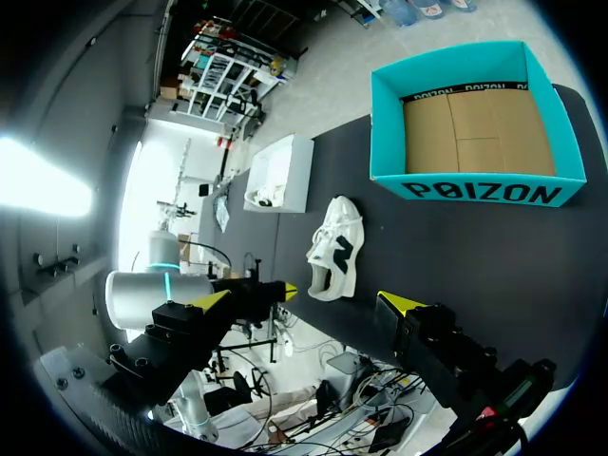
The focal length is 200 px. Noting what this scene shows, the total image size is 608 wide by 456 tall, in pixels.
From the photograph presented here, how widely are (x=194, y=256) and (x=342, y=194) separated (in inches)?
184.28

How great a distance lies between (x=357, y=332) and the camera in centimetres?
48.9

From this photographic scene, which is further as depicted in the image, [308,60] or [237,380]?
[308,60]

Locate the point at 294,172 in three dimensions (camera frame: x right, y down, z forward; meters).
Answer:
(-0.042, -0.183, 0.699)

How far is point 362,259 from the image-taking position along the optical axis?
0.520 metres

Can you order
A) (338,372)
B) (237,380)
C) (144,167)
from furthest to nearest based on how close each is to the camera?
(144,167) → (237,380) → (338,372)

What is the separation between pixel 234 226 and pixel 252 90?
147.16 inches

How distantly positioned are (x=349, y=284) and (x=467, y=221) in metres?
0.338

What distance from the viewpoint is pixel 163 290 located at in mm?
239

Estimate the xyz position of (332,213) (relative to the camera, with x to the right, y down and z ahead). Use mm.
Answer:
(73, -29, 542)

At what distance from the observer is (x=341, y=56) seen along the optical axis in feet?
6.177

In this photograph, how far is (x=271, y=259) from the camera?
0.902 meters

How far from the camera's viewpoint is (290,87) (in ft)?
9.164

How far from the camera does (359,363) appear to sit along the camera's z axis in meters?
1.046

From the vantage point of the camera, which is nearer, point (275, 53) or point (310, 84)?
point (310, 84)

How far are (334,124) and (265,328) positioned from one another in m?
2.370

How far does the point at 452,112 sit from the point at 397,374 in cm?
130.7

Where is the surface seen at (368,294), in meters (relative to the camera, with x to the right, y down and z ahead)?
(0.164, 0.186, 0.488)

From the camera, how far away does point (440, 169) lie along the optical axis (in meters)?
0.365

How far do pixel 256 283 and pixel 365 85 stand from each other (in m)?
2.022

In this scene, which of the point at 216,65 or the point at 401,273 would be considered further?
the point at 216,65

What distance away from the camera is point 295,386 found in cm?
178.2

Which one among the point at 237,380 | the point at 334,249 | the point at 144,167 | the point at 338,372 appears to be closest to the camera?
the point at 334,249
